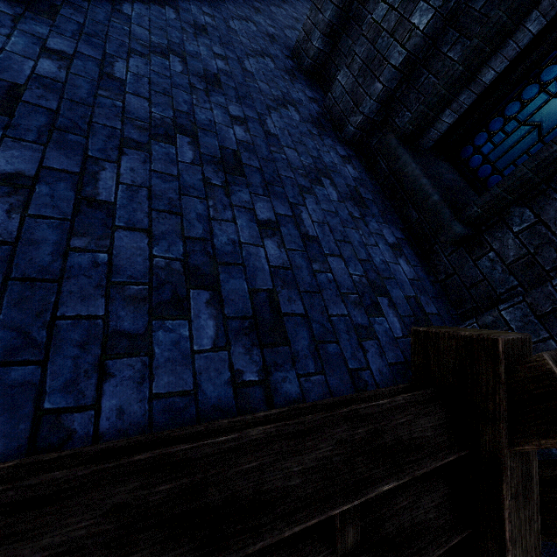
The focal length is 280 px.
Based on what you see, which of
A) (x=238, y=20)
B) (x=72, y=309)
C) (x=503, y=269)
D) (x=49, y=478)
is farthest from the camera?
(x=238, y=20)

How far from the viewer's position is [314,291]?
78.9 inches

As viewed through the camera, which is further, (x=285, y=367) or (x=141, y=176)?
(x=141, y=176)

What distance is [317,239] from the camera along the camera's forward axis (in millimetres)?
2372

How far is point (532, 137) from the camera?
267 cm

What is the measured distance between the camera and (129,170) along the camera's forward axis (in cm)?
185

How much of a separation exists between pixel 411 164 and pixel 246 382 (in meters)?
2.78

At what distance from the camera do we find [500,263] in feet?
8.06

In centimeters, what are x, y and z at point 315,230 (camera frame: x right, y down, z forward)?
(32, -41, 243)

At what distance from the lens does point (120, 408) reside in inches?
44.0

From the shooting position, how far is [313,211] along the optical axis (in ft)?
8.52

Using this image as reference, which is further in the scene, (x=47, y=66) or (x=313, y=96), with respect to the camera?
(x=313, y=96)

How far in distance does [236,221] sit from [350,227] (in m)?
1.23

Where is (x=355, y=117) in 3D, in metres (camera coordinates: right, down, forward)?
(1.02, -2.14, 3.74)

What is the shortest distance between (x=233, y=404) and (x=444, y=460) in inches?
42.8

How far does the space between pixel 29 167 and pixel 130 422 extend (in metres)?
1.47

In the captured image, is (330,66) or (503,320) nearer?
(503,320)

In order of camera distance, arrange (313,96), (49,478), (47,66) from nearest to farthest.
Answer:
(49,478) < (47,66) < (313,96)

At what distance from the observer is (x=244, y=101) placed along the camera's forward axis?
325cm

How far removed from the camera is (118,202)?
167cm

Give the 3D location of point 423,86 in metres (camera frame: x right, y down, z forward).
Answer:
(1.66, -2.20, 3.21)

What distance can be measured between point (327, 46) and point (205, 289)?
5198 millimetres

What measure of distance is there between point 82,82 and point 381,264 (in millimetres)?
2835
